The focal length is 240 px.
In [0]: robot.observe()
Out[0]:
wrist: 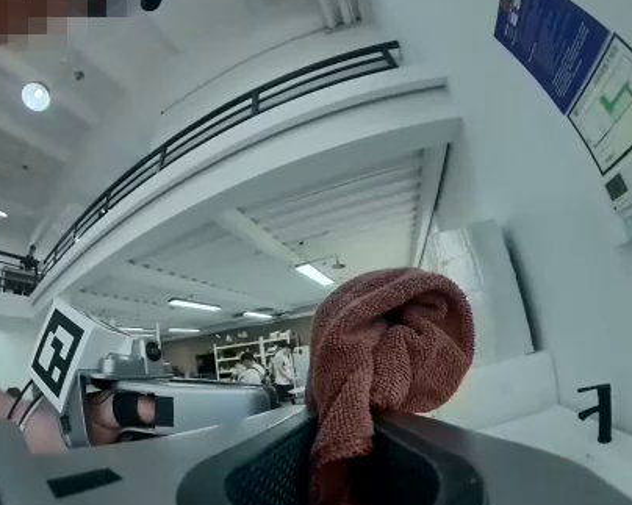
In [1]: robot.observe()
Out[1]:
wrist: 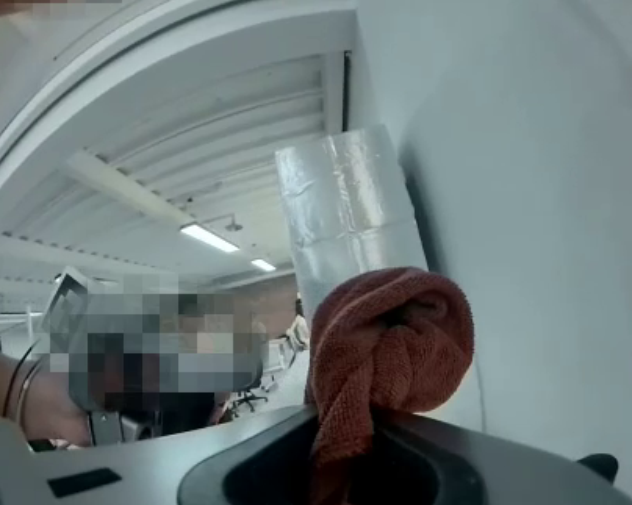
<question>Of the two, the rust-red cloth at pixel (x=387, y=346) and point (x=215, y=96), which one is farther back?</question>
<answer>point (x=215, y=96)</answer>
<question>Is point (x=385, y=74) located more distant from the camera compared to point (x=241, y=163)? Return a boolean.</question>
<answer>false</answer>
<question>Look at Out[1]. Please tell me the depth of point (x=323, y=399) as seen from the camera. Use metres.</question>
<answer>0.09 m</answer>
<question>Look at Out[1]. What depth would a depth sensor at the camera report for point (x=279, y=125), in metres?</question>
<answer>1.86 m</answer>
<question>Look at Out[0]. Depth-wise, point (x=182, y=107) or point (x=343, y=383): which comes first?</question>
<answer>point (x=343, y=383)</answer>
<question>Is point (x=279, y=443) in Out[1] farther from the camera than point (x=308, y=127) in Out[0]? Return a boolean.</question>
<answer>false</answer>
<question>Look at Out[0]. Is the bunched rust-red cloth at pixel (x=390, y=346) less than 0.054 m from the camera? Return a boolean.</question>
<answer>false</answer>
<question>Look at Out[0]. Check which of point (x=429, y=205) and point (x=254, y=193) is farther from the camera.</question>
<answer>point (x=429, y=205)</answer>
